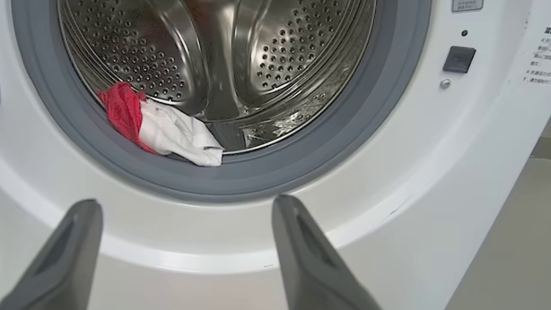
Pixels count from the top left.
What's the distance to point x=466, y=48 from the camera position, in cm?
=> 36.9
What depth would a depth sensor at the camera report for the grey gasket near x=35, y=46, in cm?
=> 31.2
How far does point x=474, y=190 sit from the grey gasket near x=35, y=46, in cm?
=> 38.1
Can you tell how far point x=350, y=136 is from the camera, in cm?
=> 40.3
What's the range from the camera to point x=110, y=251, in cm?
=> 40.9
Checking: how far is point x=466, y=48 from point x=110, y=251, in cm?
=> 35.7
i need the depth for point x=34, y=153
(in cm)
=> 35.4
